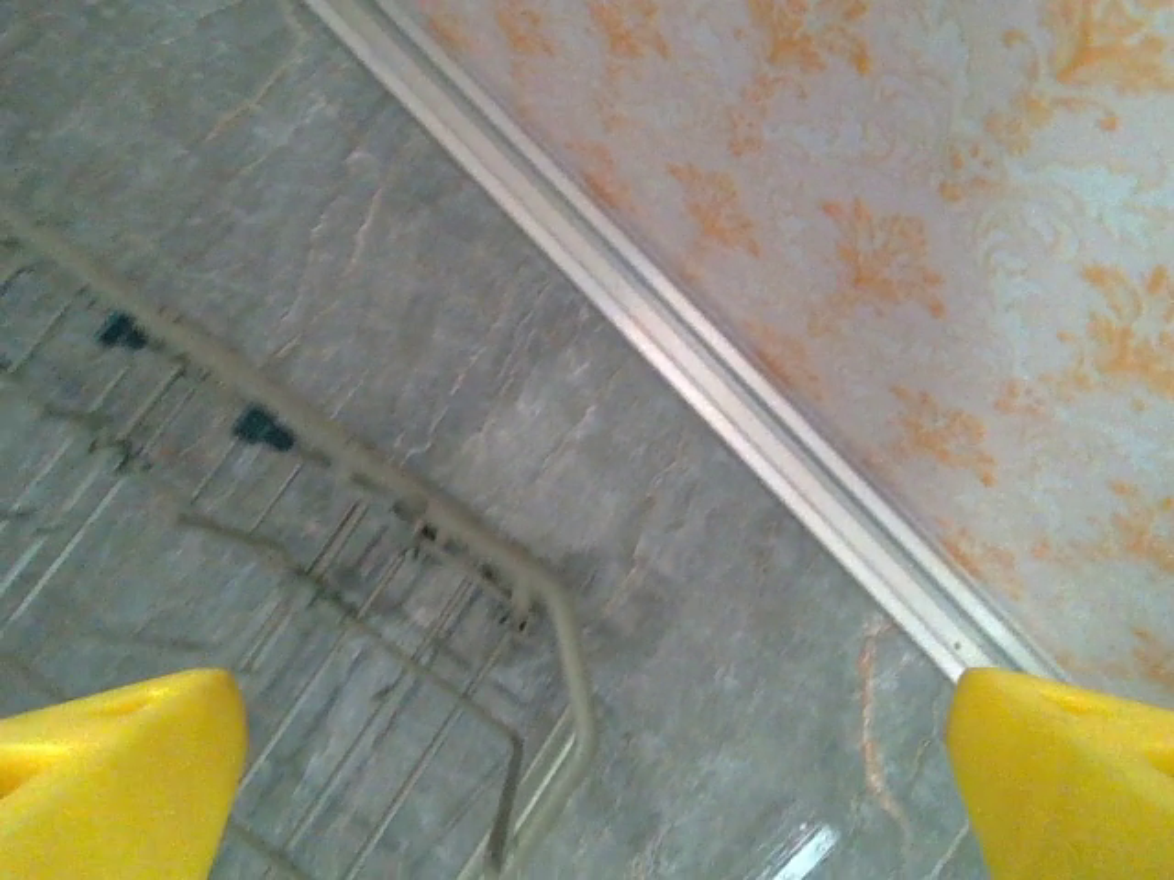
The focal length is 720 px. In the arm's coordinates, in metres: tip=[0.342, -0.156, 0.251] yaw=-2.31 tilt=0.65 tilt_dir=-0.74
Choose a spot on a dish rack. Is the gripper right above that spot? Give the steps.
Dish rack: at (197, 521)
Where the gripper would land: (594, 614)
Gap right in the picture ≈ -0.184 m
Gap up in the picture ≈ 0.042 m
Picture right, in the arm's axes = (cos(yaw), sin(yaw)) = (cos(-2.31), sin(-2.31)) = (-0.674, -0.739)
Picture up, in the arm's axes = (-sin(yaw), cos(yaw)) = (0.739, -0.674)
Move = gap right × picture right + gap up × picture up = -0.184 × (-0.674, -0.739) + 0.042 × (0.739, -0.674) = (0.155, 0.108) m
New position = tip + move = (0.342, -0.156) + (0.155, 0.108) = (0.497, -0.048) m
Distance to move = √(0.155² + 0.108²) = 0.189 m
Lined up (within 0.02 m)? 0.189 ≥ 0.02, so no
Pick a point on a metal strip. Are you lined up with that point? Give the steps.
Metal strip: at (940, 605)
Where the gripper would land: (594, 614)
Gap right in the picture ≈ 0.166 m
Gap up in the picture ≈ 0.003 m
Picture right, in the arm's axes = (cos(yaw), sin(yaw)) = (cos(-2.31), sin(-2.31)) = (-0.674, -0.739)
Picture up, in the arm's axes = (-sin(yaw), cos(yaw)) = (0.739, -0.674)
Move = gap right × picture right + gap up × picture up = 0.166 × (-0.674, -0.739) + 0.003 × (0.739, -0.674) = (-0.110, -0.125) m
New position = tip + move = (0.342, -0.156) + (-0.110, -0.125) = (0.232, -0.281) m
Distance to move = √((-0.110)² + (-0.125)²) = 0.167 m
Lined up (within 0.02 m)? 0.167 ≥ 0.02, so no
